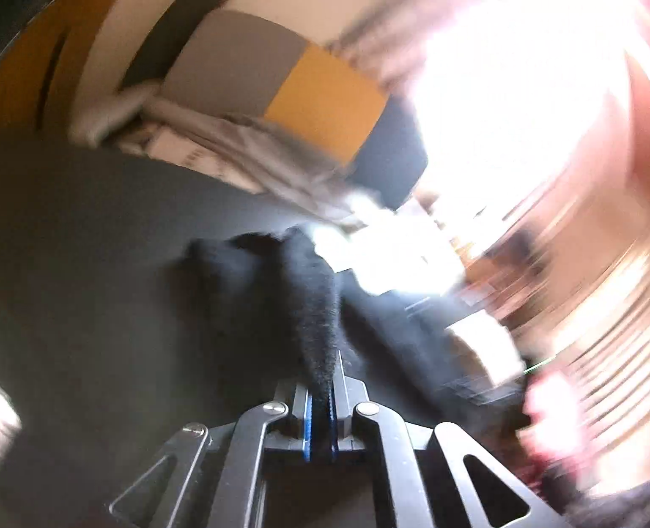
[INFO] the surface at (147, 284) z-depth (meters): 0.20
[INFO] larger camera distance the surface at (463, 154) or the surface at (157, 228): surface at (463, 154)
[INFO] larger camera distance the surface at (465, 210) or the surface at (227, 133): surface at (465, 210)
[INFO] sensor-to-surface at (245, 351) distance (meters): 0.20
